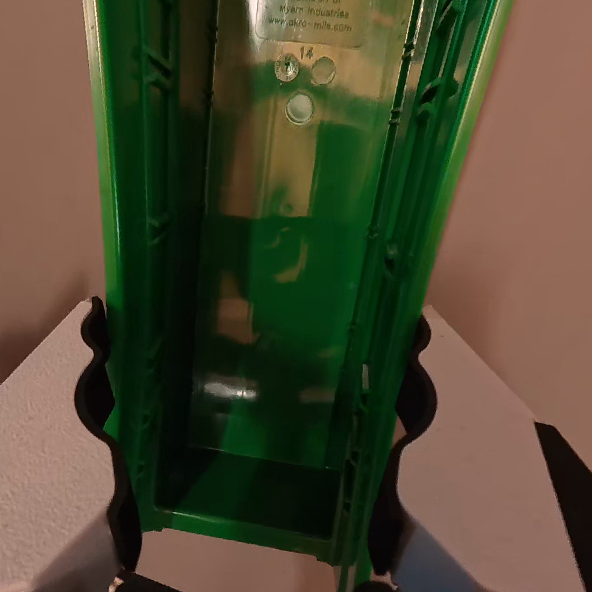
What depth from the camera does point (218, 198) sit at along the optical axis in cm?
19.2

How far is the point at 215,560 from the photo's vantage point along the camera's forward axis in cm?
33.8

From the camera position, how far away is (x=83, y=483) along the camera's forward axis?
0.225ft

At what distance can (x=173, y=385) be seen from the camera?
188 millimetres

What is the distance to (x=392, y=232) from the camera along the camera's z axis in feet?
0.51

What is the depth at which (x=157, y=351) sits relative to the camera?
0.525 ft

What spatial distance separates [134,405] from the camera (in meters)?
0.15

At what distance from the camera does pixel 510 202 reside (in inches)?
9.48
